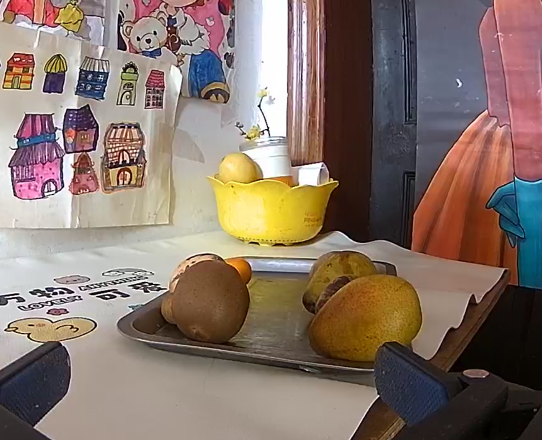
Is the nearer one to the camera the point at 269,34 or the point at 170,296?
the point at 170,296

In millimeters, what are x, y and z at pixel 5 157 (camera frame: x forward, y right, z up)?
(520, -328, 81)

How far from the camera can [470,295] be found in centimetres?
43.8

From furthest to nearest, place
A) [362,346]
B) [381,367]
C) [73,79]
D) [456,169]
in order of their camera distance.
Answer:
[456,169] → [73,79] → [362,346] → [381,367]

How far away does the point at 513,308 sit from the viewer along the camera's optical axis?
87.1 cm

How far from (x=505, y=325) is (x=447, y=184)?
32.1cm

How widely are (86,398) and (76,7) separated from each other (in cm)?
55.0

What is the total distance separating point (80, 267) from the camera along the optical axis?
20.80 inches

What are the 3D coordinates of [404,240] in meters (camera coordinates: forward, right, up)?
(1.009, 0.293, -0.044)

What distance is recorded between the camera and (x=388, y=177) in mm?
1013

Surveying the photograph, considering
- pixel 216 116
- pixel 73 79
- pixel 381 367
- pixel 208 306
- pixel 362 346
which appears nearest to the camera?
pixel 381 367

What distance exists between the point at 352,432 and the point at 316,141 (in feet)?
2.24

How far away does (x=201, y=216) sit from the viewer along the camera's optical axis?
2.669ft

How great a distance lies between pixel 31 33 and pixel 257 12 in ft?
1.62

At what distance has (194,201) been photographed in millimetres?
801

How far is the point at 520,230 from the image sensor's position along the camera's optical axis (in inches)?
34.29

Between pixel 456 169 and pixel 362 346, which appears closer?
pixel 362 346

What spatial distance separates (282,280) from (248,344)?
0.19 meters

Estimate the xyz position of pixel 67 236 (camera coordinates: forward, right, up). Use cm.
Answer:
(60.3, -27.6, -2.2)

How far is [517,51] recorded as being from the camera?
2.738 ft

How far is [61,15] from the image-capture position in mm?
555

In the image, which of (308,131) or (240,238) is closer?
(240,238)

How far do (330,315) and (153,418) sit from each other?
0.405ft
